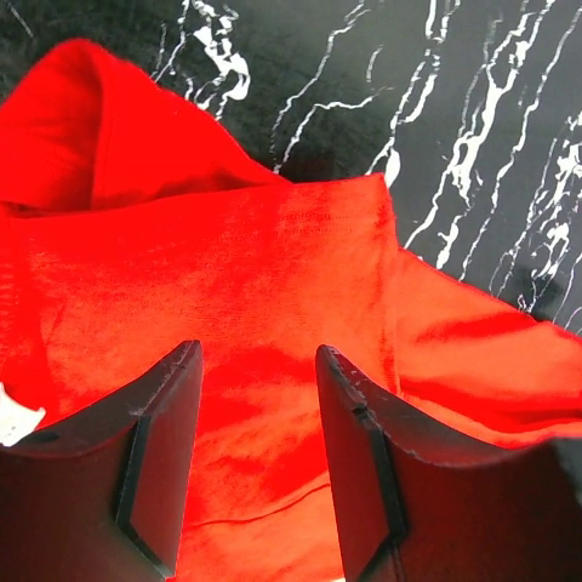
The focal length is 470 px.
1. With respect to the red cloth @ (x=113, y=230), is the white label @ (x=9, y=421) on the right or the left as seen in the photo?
left
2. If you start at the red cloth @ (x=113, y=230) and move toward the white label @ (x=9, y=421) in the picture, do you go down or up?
down
